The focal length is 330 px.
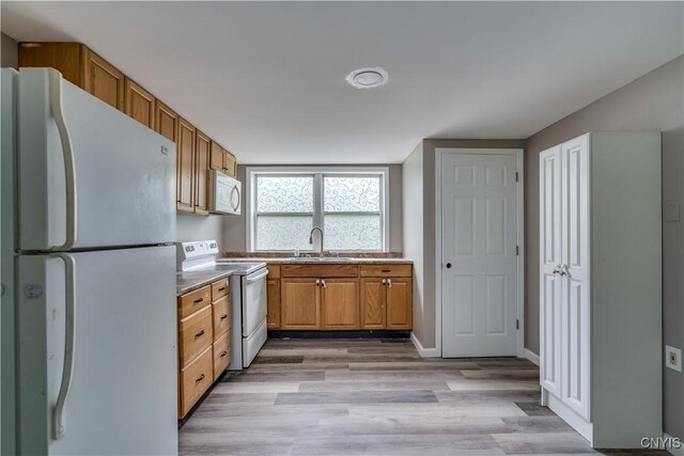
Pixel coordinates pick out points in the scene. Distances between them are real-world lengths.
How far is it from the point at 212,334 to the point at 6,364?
1.69 meters

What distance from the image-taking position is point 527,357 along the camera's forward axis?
3.21 metres

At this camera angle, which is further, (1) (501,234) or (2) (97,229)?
(1) (501,234)

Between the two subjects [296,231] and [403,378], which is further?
[296,231]

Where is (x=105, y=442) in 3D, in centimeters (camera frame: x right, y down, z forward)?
(-76, 69, 106)

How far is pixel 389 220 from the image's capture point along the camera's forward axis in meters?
4.36

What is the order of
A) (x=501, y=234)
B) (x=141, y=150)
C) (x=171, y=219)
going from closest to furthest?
(x=141, y=150) < (x=171, y=219) < (x=501, y=234)

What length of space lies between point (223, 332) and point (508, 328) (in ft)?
8.81

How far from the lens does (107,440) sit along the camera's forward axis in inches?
42.3

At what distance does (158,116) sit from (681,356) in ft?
11.1

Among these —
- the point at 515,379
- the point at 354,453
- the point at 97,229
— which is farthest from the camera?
the point at 515,379

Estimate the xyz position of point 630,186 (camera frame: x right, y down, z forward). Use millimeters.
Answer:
(1635, -237, 1873)

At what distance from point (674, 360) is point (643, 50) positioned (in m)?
1.63

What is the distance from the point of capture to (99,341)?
1.04 meters

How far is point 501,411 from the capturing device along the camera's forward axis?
225 centimetres

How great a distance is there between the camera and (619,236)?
1.87m

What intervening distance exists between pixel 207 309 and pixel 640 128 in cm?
306

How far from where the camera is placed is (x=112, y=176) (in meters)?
1.09

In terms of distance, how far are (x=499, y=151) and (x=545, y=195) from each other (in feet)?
3.67

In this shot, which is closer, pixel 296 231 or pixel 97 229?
pixel 97 229

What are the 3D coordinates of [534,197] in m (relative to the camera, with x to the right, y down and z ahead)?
(1.80, -0.29, 3.08)

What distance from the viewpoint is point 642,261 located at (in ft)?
6.10

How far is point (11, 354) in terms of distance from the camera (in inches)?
34.2
